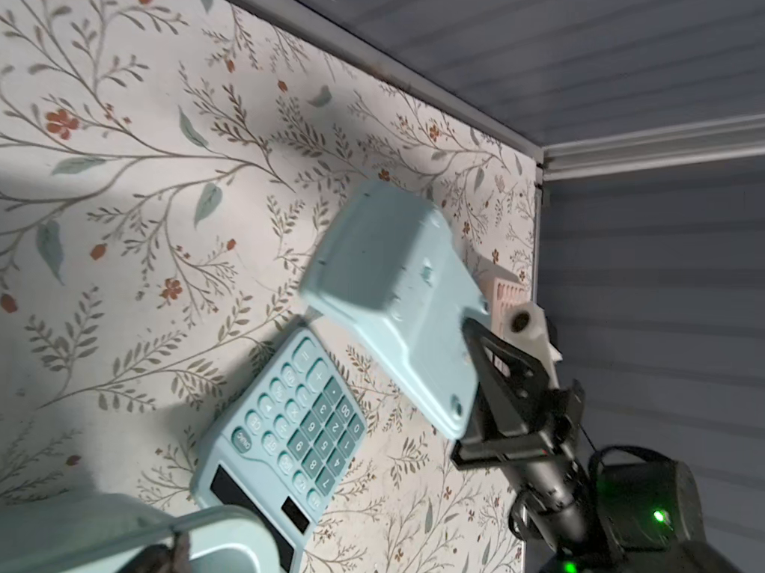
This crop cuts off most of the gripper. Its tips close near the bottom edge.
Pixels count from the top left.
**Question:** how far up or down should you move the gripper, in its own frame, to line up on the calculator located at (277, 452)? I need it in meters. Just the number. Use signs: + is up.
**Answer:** -0.179

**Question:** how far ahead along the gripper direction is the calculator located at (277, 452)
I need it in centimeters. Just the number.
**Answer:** 21.0

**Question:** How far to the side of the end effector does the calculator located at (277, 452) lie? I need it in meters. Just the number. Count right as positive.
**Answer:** -0.101

